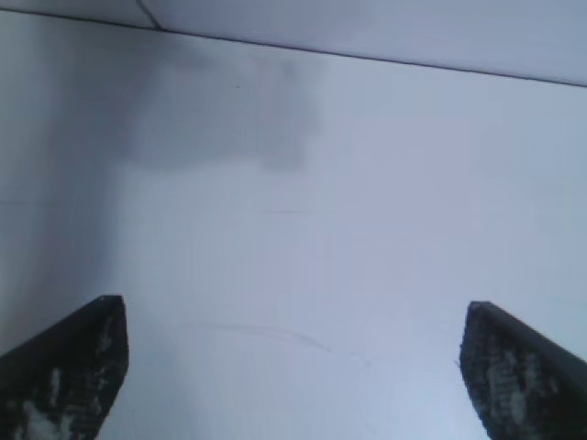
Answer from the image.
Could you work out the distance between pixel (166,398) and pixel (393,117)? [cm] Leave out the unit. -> 20.7
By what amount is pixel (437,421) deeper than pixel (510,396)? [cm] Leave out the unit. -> 16.4
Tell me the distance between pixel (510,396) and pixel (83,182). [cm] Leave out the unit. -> 25.3
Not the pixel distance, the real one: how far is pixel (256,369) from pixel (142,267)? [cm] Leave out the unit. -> 8.9
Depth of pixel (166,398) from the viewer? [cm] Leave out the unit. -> 27.1
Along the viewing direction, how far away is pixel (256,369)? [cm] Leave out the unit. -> 27.0
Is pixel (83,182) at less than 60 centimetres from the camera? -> yes
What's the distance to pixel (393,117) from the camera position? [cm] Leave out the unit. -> 27.3
